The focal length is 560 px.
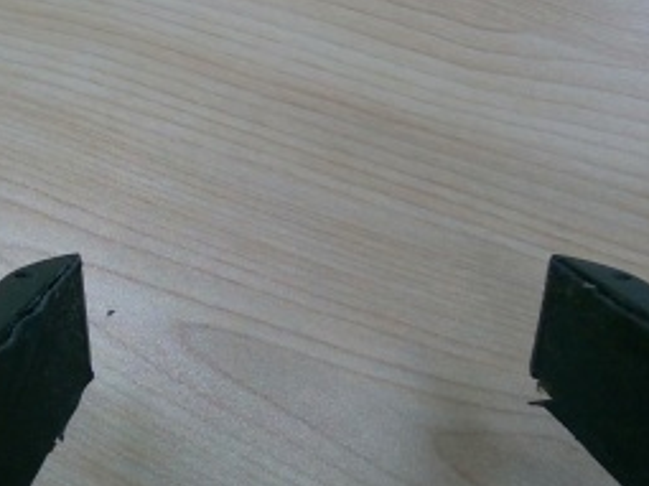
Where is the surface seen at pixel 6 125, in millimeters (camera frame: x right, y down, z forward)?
(-87, -32, 142)

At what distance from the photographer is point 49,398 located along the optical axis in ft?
0.242

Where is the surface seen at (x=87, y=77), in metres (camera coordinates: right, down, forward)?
(-0.069, -0.048, 0.153)

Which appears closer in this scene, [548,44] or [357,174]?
[357,174]

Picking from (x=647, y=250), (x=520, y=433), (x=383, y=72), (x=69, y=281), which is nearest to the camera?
(x=69, y=281)

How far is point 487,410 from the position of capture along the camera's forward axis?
0.391 feet

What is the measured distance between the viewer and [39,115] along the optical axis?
0.476 ft

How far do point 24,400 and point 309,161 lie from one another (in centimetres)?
9.6

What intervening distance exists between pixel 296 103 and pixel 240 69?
2.1 centimetres

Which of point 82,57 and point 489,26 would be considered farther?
point 489,26

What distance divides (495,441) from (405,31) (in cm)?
12.1

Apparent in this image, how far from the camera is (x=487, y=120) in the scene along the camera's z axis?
0.521 ft

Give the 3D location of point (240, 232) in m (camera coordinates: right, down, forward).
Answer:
(-0.021, -0.002, 0.134)

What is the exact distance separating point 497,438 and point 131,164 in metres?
0.107

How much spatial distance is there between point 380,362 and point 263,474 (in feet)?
0.111

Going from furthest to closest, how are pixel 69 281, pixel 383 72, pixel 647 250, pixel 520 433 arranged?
pixel 383 72
pixel 647 250
pixel 520 433
pixel 69 281

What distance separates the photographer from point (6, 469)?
62 mm

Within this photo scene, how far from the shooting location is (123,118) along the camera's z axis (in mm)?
148

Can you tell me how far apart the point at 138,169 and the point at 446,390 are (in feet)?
0.300

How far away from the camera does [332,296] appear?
0.421 ft

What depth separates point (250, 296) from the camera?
12.6 cm

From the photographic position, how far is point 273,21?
17.1cm

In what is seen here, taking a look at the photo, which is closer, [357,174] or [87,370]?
[87,370]
